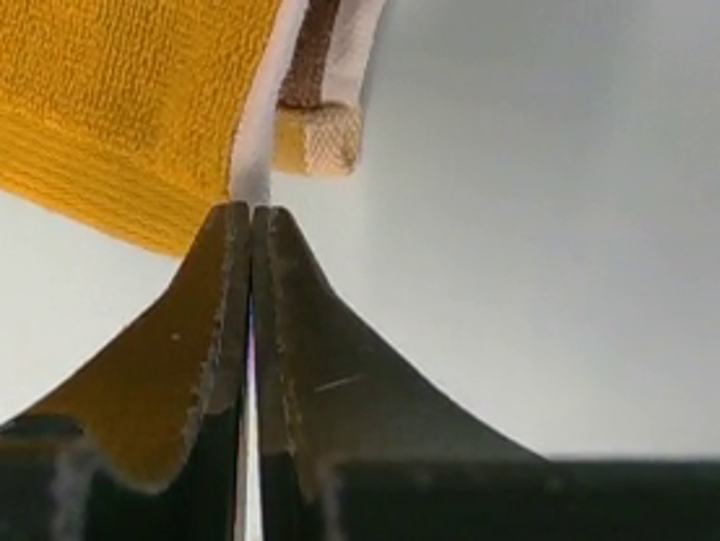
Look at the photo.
[request] Depth estimate for the point at x=565, y=282, please. Answer in cm. Leave out the unit.
[reply] 20
[request] How far does the camera sit from the point at x=123, y=219? Answer in cm. Leave out the unit.
[reply] 19
[request] Which one is farther, camera-wise: the point at x=206, y=100 or the point at x=349, y=282?
[reply] point at x=349, y=282
[request] how far away is the point at x=474, y=287 from the camera in this shot
Answer in cm. Leave out the unit.
[reply] 20
